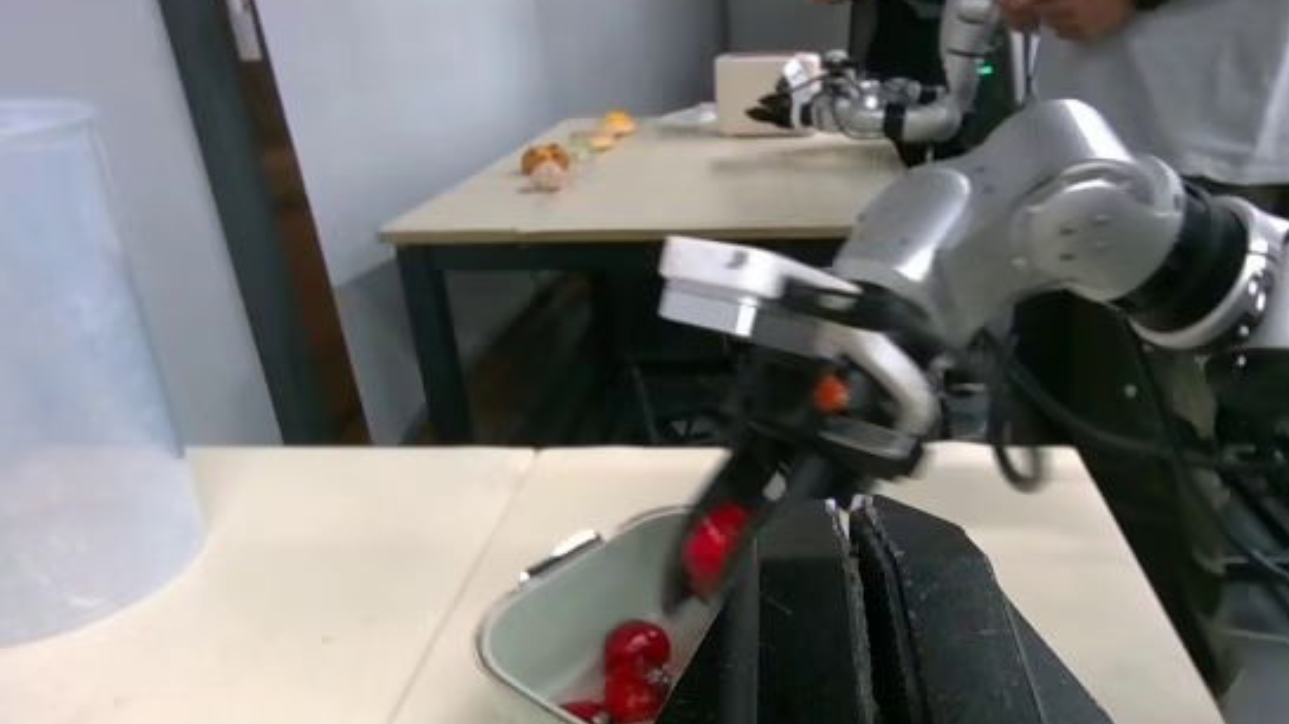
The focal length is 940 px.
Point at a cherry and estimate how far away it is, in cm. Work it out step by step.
Position in the image: (632, 642)
Edges: (605, 645), (669, 642)
Apparent size = sqrt((669 - 605)^2 + (645 - 642)^2) = 64 px
True size: about 3.0 cm
Depth = focal length * true size / apparent size = 940 * 3.0 / 64 = 44.1 cm
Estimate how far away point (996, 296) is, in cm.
36.5
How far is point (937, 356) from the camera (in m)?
0.348
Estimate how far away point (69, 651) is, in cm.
50.2
